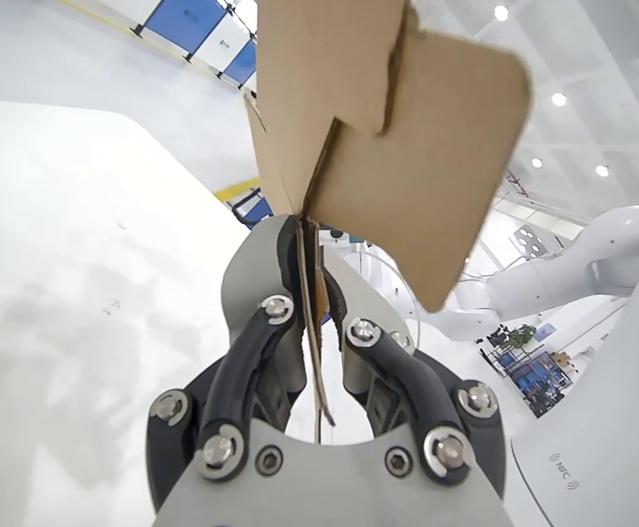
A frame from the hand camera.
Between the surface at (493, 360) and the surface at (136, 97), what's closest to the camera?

surface at (136, 97)

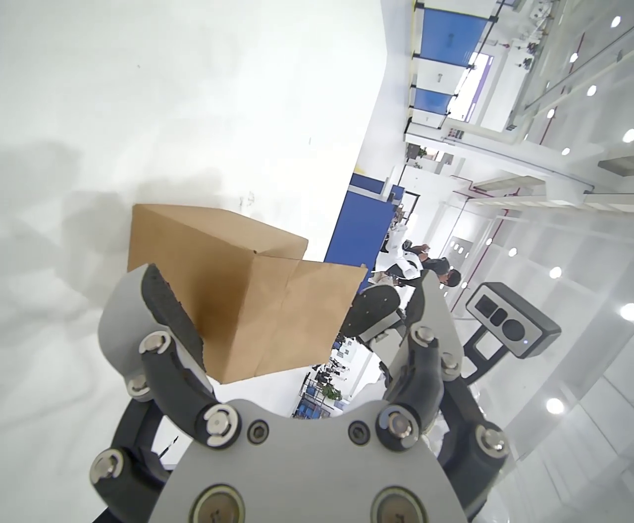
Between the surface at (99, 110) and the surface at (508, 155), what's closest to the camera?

surface at (99, 110)

